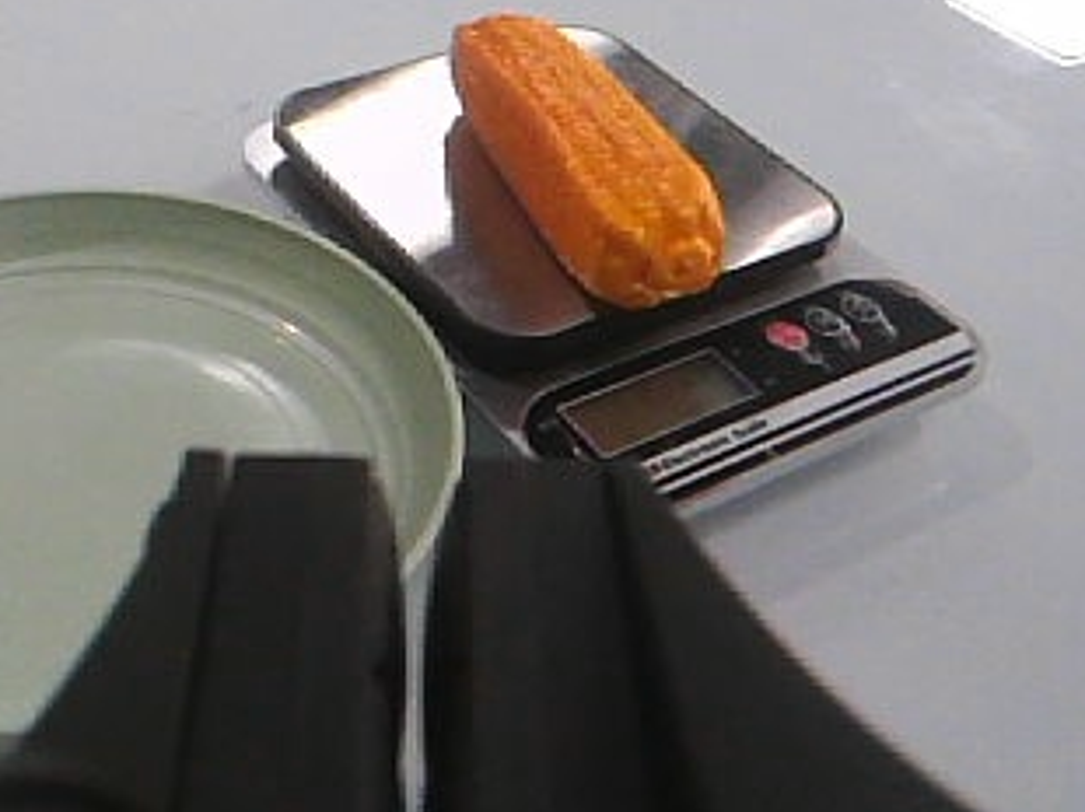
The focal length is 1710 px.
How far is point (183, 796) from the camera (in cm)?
8.1
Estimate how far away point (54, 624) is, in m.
0.404
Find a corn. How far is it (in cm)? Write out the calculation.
Location: (614, 194)
Edges: (525, 210), (638, 105)
Size in the image = sqrt((638 - 525)^2 + (210 - 105)^2) = 154 px
Real size: about 4.5 cm
Depth = focal length * real size / size in the image = 1710 * 4.5 / 154 = 50.0 cm
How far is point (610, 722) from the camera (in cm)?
8.8
